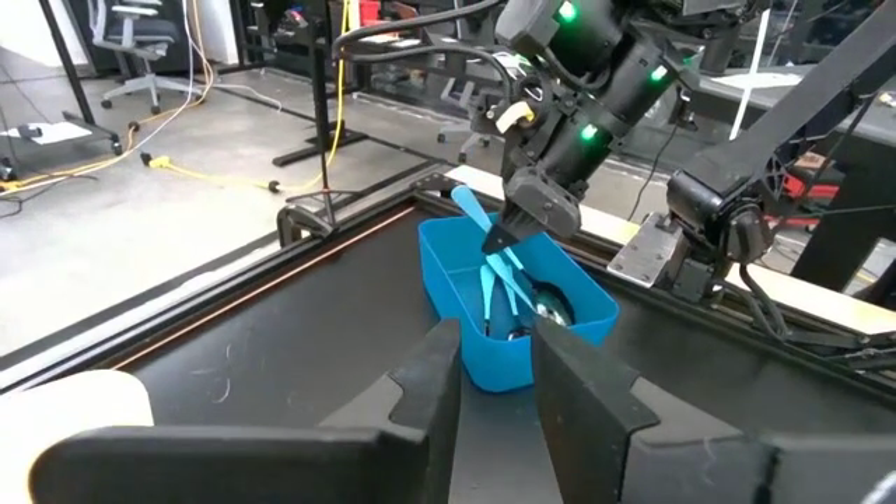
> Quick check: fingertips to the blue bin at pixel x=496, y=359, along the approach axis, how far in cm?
19.8 centimeters
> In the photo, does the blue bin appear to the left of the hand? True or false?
false
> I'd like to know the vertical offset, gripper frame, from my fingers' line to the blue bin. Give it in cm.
down 13.3 centimeters
